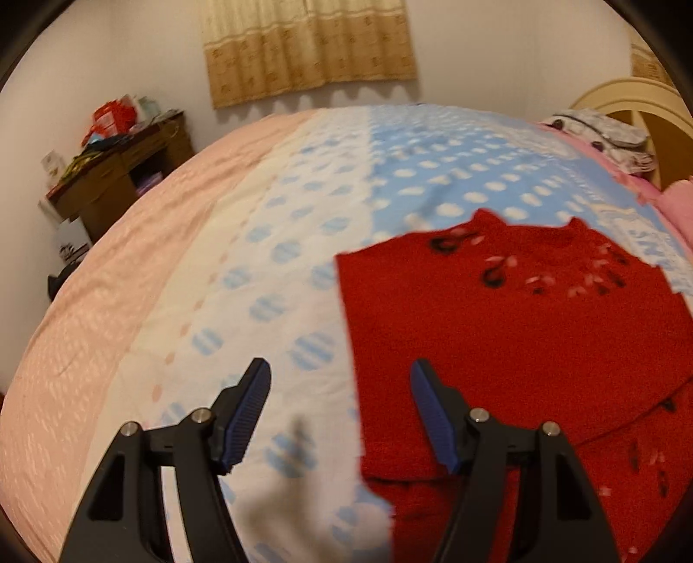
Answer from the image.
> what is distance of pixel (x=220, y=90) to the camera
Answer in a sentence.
It's about 1355 millimeters away.
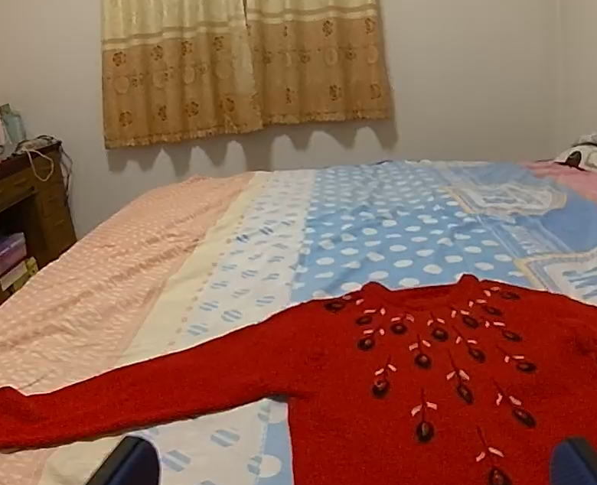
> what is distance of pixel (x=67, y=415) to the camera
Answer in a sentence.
It's about 434 millimeters away.
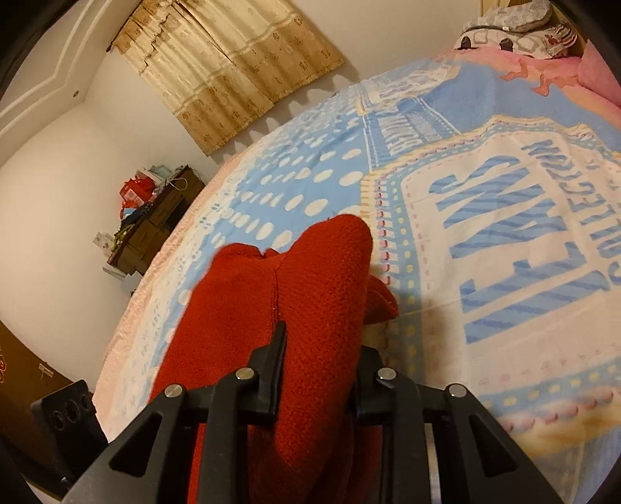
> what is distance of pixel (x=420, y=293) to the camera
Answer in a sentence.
It's about 140 millimeters away.
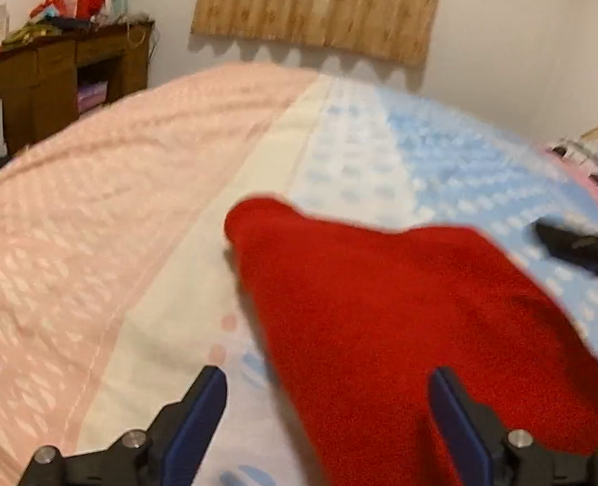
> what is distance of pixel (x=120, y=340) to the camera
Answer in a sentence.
It's about 171 millimeters away.
